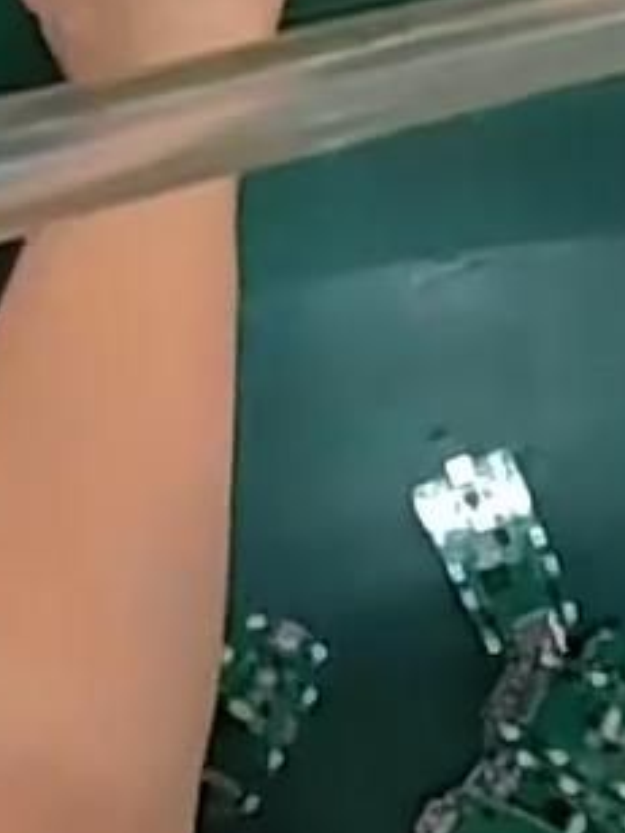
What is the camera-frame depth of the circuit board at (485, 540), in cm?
52.1
